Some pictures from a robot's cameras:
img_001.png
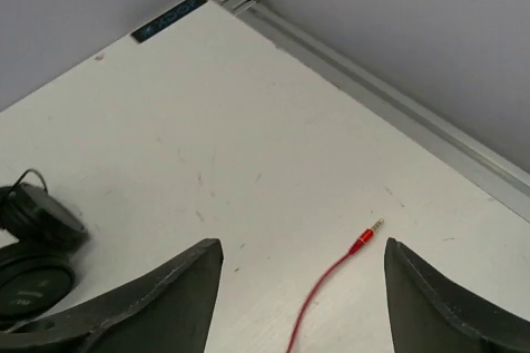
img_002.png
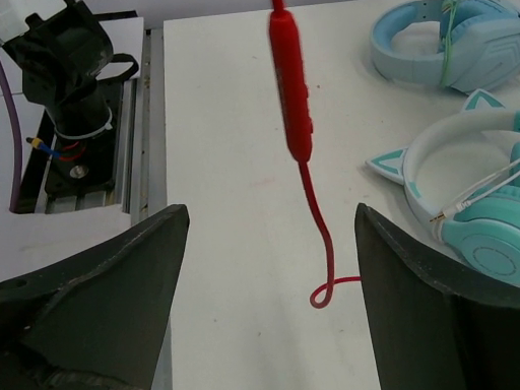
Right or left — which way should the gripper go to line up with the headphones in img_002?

right

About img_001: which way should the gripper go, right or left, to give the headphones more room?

right

